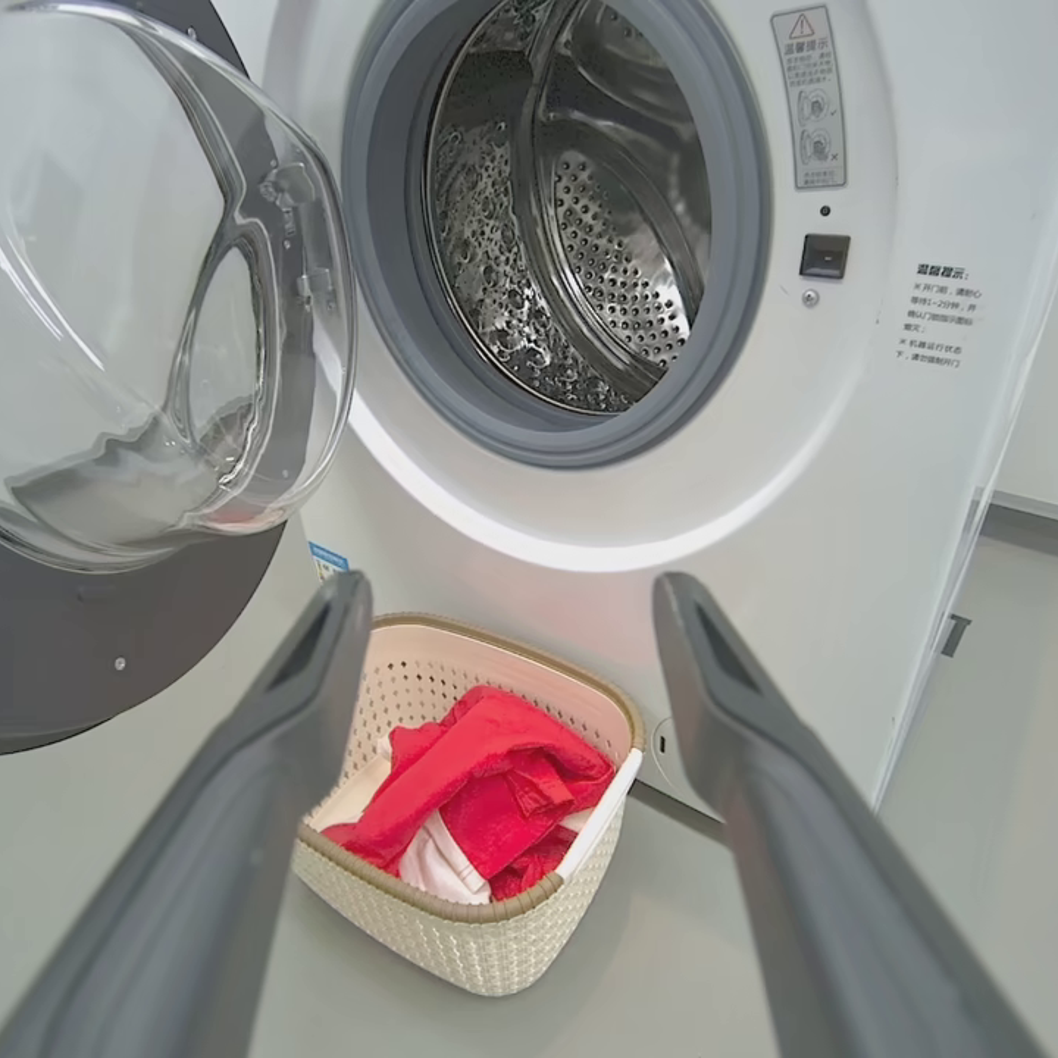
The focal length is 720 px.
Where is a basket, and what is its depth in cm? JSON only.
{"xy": [487, 945], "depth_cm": 41.7}
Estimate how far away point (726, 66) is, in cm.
33.0
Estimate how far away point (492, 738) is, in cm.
49.3
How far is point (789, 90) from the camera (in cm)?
32.2
